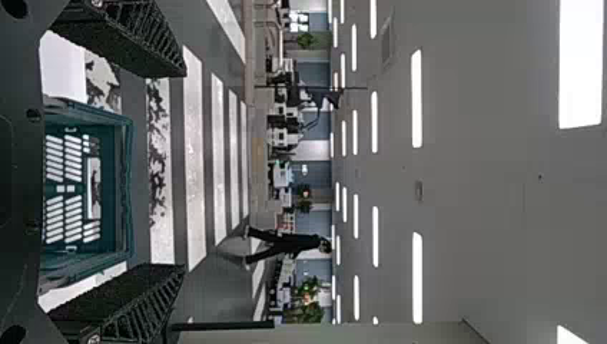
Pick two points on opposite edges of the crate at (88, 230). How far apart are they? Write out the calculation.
True span ≈ 20.5 cm
Opposite edges: (85, 277), (90, 106)
Apparent span = √((90 − 85)² + (277 − 106)²) = 171 px
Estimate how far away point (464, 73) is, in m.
2.95
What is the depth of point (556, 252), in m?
1.90
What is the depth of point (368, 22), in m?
6.86
